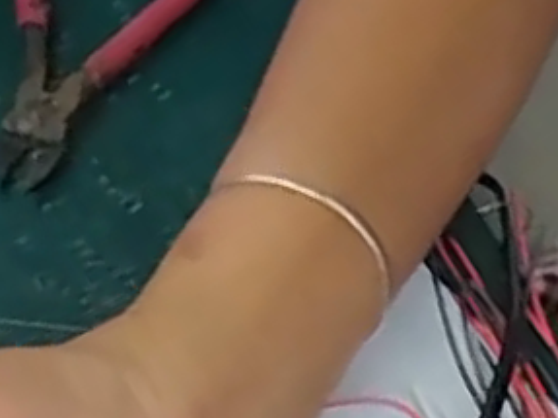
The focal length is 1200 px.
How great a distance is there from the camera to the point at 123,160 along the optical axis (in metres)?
0.399

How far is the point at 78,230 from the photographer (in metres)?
0.382

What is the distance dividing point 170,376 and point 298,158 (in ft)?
0.244

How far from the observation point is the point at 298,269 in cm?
30.4

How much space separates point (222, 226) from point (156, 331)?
0.038 meters

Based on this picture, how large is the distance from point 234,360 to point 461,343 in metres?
0.104

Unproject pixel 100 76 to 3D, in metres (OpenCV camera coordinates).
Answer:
(-0.061, -0.045, 0.406)

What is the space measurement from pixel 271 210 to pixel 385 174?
0.033m

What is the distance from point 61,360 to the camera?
27.3 centimetres

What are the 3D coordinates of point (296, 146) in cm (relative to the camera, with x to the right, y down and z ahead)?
(0.5, -1.7, 32.5)

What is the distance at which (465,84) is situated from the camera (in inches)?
13.49

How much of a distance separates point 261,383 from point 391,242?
5.9 cm

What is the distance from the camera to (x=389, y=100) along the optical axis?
32.3cm

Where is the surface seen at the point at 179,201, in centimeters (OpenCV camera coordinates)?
(-3.2, -0.3, 39.2)

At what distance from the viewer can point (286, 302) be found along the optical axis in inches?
11.84

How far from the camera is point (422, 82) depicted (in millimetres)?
327

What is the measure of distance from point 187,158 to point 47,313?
0.241 ft

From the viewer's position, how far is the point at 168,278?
1.003 feet
